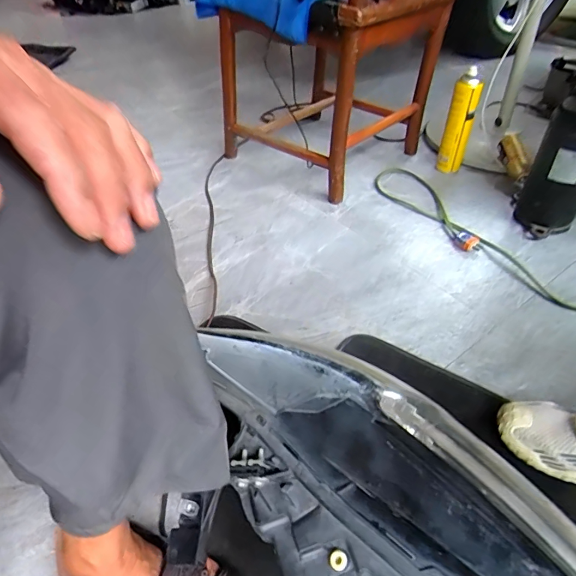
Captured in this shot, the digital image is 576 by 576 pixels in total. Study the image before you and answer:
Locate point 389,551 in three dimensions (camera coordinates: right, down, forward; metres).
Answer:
(0.082, 0.211, 0.338)

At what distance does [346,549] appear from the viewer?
1.168ft

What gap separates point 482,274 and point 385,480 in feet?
1.971

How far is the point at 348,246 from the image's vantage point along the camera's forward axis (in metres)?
0.942

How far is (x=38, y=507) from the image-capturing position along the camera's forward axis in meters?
0.550

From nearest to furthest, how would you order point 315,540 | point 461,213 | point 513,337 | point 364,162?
point 315,540
point 513,337
point 461,213
point 364,162

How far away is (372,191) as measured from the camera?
1.097 meters

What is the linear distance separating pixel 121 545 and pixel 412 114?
1143 millimetres

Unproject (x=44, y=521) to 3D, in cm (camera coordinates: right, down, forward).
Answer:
(-30.8, 29.5, 53.5)

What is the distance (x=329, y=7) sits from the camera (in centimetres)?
78.9

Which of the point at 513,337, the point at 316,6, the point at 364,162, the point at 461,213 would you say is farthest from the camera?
the point at 364,162

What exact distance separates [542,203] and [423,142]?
0.510 metres

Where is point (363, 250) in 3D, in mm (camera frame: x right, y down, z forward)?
(168, -83, 929)

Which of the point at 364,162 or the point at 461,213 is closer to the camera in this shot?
the point at 461,213

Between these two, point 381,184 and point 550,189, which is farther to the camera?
point 381,184

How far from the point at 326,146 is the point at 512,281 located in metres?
0.800

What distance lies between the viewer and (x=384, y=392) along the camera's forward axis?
1.372 ft

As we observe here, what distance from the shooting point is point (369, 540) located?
34.5 centimetres

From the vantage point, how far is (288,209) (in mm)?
1053

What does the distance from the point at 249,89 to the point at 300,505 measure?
5.046 ft

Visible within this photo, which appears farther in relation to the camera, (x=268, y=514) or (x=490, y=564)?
(x=268, y=514)

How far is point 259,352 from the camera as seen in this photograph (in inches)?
18.65

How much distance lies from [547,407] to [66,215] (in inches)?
25.25
